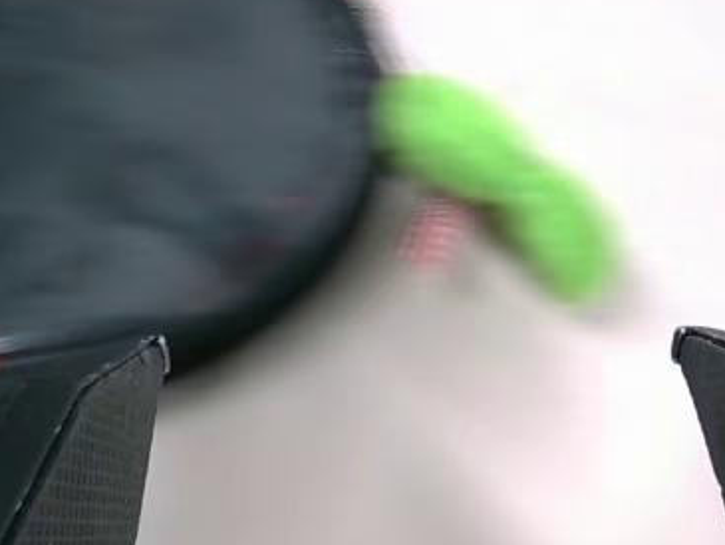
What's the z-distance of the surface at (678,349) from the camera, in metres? It's 0.108 metres away.
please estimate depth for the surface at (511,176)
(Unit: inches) Roughly 8.7 inches from the viewpoint.
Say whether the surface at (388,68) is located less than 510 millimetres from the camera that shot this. Yep.
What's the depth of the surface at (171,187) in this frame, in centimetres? Roughly 22.1 centimetres from the viewpoint.
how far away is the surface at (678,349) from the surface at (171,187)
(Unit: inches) approx 6.0 inches
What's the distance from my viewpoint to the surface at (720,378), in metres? Approximately 0.095 metres.
